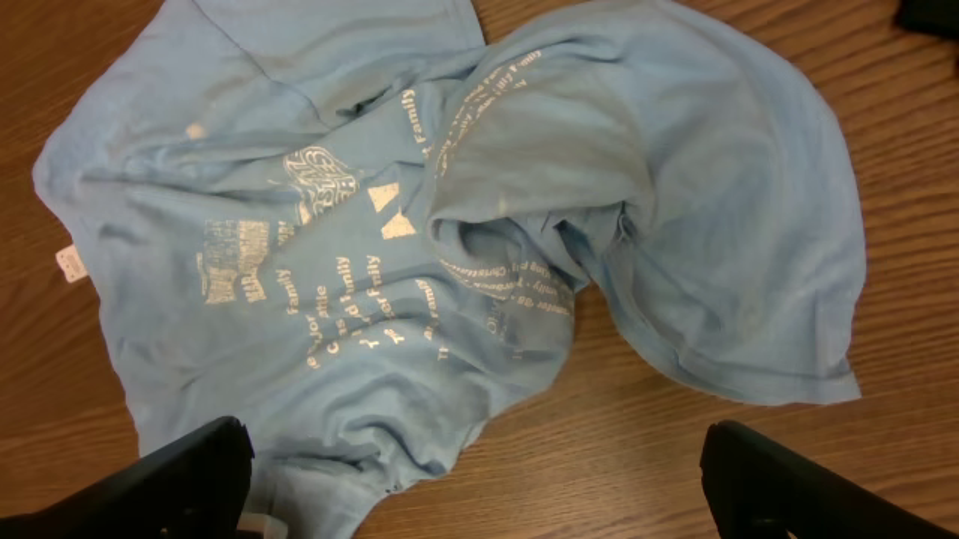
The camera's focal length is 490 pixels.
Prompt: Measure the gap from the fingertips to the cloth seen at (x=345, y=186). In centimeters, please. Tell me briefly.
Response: It measures 26.6 centimetres.

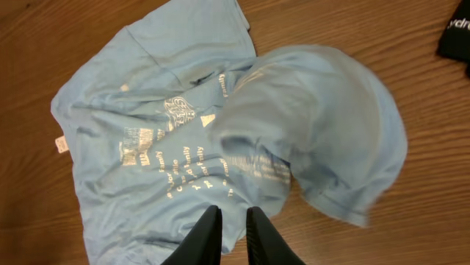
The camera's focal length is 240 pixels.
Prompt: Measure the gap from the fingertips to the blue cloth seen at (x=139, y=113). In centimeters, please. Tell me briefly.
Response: It measures 32.8 centimetres.

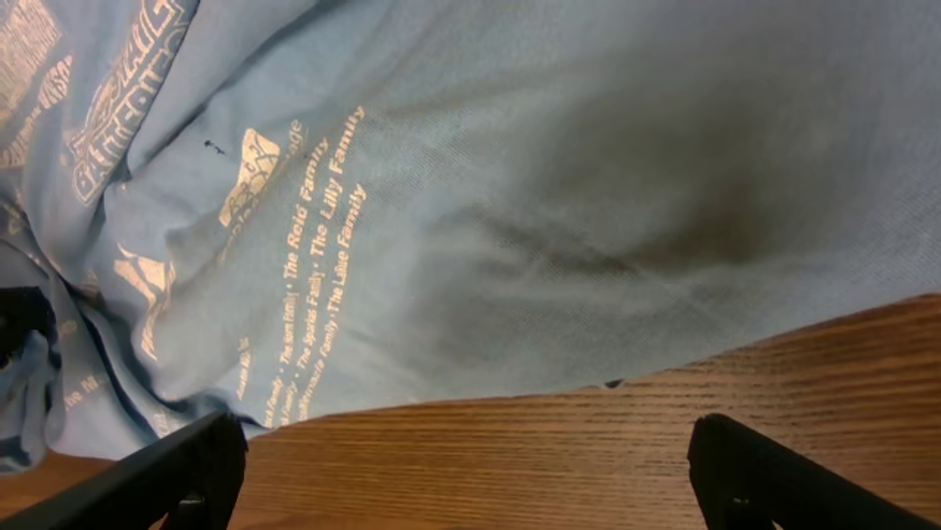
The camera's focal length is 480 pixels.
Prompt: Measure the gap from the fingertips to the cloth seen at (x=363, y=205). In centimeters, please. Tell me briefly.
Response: It measures 8.8 centimetres.

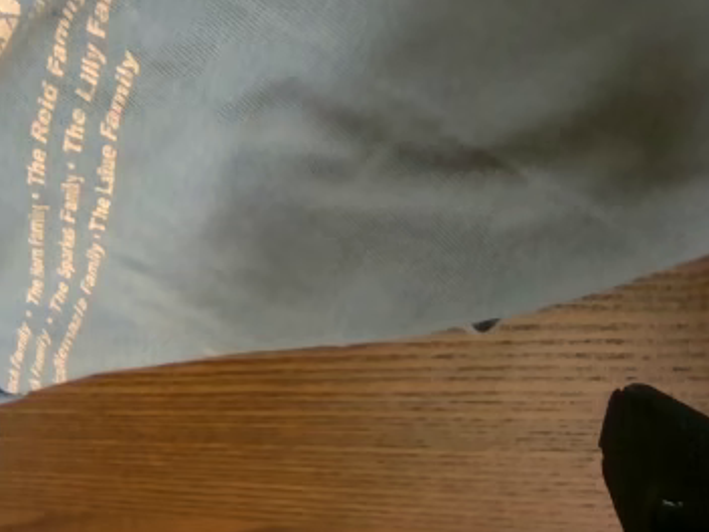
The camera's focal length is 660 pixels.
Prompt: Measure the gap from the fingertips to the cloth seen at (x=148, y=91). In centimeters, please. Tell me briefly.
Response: It measures 8.6 centimetres.

